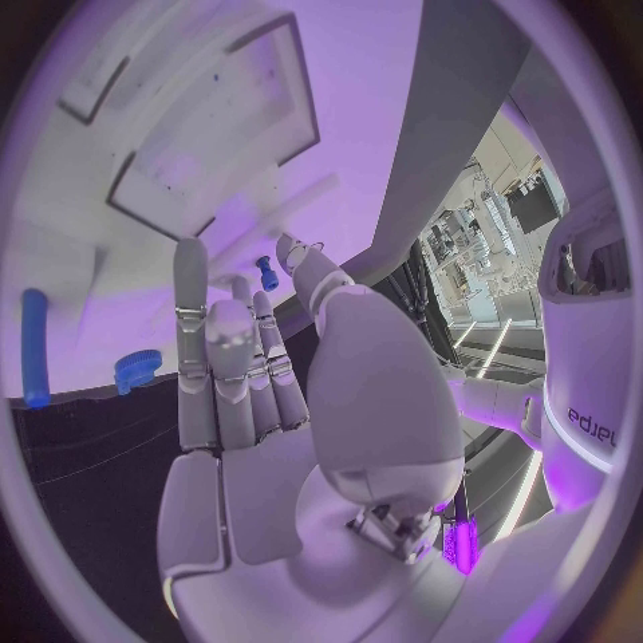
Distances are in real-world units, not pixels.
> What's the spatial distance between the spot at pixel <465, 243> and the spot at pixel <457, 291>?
30.6 inches
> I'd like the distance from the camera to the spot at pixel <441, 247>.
108.8 inches
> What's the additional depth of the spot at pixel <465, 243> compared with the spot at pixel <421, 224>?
88.5 inches
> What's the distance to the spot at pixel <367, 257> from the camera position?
12.4 inches
